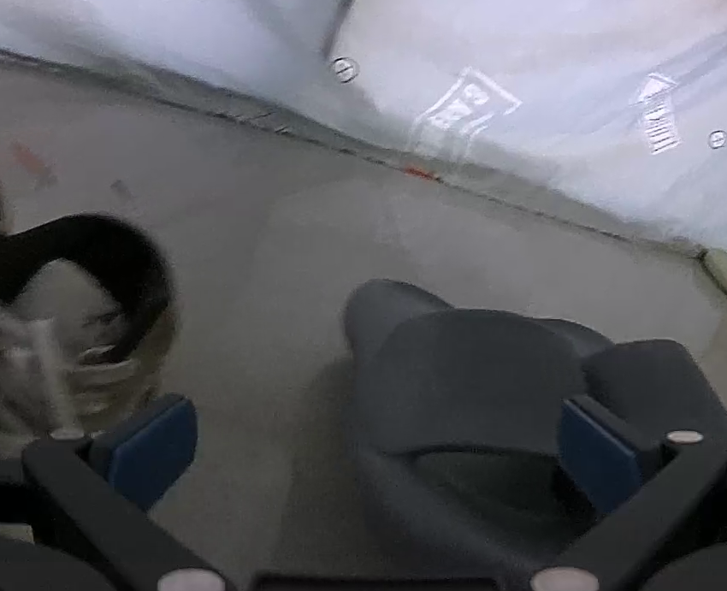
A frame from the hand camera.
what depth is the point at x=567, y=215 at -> ~80.3 centimeters
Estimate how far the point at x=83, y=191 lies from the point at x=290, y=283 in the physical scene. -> ~17.5 centimeters
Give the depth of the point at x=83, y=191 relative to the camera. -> ~44.8 centimeters
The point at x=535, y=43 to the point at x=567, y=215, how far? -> ~24.0 centimeters
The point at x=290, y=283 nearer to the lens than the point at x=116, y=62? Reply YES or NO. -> YES
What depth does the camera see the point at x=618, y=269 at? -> ~74.0 centimeters
